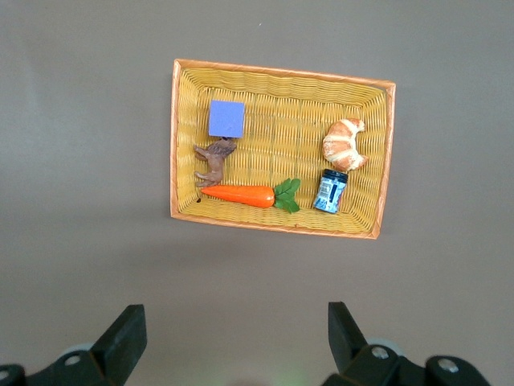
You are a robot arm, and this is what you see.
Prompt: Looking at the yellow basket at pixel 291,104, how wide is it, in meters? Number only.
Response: 0.390

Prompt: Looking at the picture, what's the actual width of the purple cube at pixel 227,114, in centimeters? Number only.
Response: 5.9

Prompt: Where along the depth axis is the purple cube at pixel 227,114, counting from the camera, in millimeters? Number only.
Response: 543

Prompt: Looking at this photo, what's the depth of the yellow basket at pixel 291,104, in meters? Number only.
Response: 0.600

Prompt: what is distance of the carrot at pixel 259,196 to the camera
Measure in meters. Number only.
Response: 0.595

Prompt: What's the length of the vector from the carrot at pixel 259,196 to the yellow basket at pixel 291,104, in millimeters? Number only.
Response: 187

